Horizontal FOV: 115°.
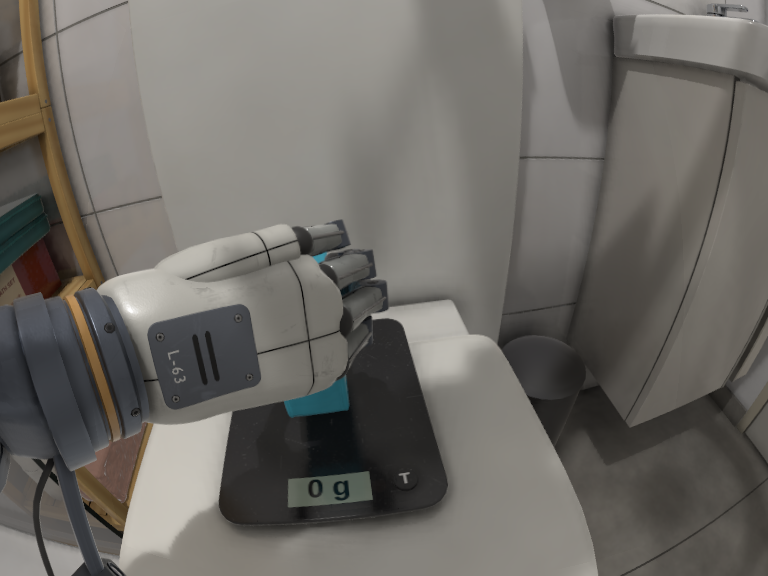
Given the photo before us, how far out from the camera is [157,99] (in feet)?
1.092

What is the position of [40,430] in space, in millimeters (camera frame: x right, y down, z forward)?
(-107, 45, 79)

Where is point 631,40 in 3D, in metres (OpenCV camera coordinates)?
(0.364, -0.364, 0.395)

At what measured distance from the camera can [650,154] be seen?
44.1cm

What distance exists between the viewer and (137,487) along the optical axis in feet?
0.817

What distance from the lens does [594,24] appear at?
0.428 m

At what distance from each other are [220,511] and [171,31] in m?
0.451

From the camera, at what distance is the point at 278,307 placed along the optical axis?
14.6 centimetres

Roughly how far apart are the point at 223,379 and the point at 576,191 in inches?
24.68

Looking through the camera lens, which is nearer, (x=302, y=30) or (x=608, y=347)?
(x=302, y=30)

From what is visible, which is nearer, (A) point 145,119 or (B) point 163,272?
(B) point 163,272

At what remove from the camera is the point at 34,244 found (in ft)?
1.406

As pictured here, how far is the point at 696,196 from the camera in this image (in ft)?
1.212

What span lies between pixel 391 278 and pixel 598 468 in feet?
2.137

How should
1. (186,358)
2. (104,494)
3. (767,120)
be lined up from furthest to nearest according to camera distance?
(104,494)
(767,120)
(186,358)

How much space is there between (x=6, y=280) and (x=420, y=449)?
597mm

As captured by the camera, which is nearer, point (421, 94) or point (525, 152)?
point (421, 94)

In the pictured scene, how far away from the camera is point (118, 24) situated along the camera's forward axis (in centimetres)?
34.4

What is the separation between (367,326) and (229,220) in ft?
0.952

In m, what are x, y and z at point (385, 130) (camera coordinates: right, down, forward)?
(0.002, -0.173, 0.395)

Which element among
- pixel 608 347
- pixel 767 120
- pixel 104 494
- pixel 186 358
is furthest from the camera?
pixel 608 347

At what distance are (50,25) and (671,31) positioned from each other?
86.4 cm

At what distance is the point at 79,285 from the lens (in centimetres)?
49.0
